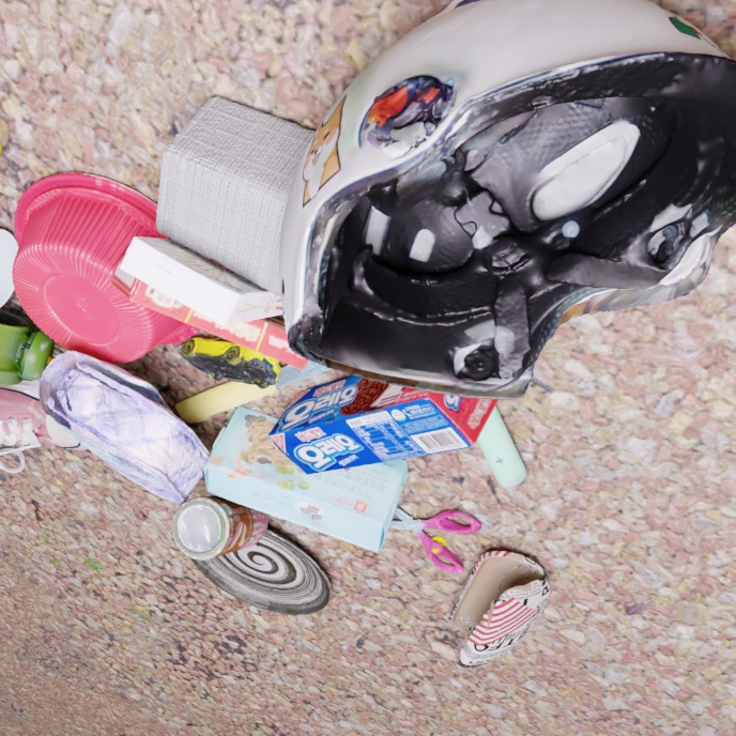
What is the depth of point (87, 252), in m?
0.806
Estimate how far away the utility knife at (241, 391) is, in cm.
89.9
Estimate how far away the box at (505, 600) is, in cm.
95.2
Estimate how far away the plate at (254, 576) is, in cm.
110.4
